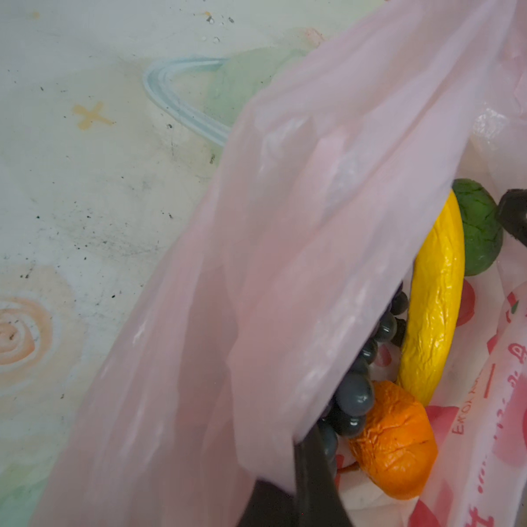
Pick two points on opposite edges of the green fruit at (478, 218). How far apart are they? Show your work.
True size ≈ 6.1 cm
Edges: (473, 181), (486, 269)
Size in the image = √((486 - 473)² + (269 - 181)²) = 89 px
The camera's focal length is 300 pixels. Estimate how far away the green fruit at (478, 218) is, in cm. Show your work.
Depth = focal length · true size / size in the image = 300 · 6.1 / 89 = 20.6 cm
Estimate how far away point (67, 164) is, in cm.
18.2
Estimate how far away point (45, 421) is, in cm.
14.2
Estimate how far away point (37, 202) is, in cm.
17.0
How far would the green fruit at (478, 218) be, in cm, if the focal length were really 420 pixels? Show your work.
Depth = focal length · true size / size in the image = 420 · 6.1 / 89 = 28.8 cm
